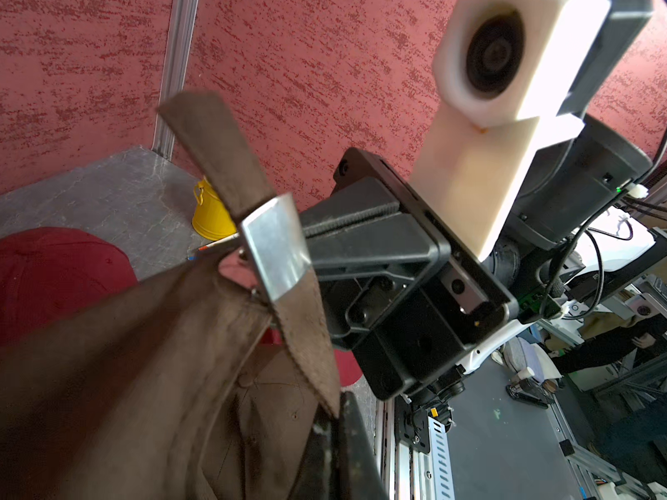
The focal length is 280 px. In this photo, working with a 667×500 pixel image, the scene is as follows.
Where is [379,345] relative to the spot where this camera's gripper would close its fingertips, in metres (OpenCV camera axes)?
(0.020, -0.009, 0.034)

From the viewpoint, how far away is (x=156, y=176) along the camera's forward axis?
2.133 feet

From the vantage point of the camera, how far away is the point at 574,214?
0.166 m

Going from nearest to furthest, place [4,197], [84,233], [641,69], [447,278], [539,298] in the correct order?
[447,278], [539,298], [84,233], [4,197], [641,69]

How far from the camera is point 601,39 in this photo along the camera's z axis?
7.1 centimetres

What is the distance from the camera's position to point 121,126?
60.6cm

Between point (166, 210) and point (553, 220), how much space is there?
0.648 metres

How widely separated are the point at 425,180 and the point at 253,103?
65.7 centimetres

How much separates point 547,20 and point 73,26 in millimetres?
621

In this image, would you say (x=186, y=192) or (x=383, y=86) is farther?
(x=186, y=192)

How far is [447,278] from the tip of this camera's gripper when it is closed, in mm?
64

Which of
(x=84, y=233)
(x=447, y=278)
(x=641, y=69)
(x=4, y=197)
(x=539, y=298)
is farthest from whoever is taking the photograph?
(x=641, y=69)

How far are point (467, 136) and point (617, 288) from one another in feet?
1.286

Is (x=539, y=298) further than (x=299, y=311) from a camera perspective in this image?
Yes

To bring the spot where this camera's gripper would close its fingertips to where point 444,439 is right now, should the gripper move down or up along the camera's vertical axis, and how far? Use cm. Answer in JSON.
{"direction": "down", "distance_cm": 29.5}

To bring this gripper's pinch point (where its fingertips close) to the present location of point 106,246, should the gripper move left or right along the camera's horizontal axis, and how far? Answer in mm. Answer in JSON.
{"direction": "left", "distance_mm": 291}

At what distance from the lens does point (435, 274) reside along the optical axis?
118mm

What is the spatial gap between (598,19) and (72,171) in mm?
746

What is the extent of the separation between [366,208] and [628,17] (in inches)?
3.30

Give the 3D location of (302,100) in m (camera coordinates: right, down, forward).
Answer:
(-0.071, -0.320, 0.642)

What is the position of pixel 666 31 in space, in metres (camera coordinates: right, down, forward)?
(0.582, -0.358, 0.482)

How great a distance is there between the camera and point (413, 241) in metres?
0.105

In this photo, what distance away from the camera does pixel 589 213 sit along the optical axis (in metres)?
0.167

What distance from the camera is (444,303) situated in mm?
117

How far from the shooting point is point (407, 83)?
584 mm

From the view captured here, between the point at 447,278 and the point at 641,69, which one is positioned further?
the point at 641,69

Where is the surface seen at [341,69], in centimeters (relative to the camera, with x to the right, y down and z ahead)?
(1.7, -36.1, 59.7)
